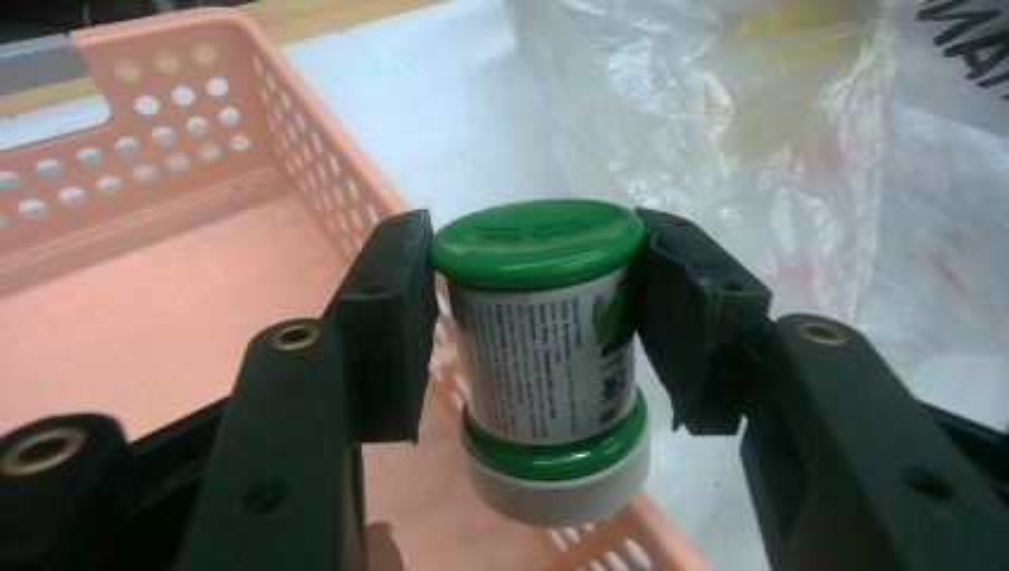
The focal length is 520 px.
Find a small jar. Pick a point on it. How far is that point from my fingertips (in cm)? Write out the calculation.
Where the fingertips would meet: at (527, 263), depth: about 10.8 cm
Small jar: at (534, 255), depth: about 8.0 cm
Ahead = object depth - fingertip depth = 8.0 - 10.8 = -2.8 cm
Right of the fingertips: about 0.0 cm
Down from the fingertips: about 0.0 cm
Total distance = sqrt(ahead^2 + right^2 + down^2) = sqrt((-2.8)^2 + 0.0^2 + 0.0^2) = 2.8 cm
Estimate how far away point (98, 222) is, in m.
0.241
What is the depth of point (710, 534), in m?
0.200
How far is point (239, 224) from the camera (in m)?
0.256
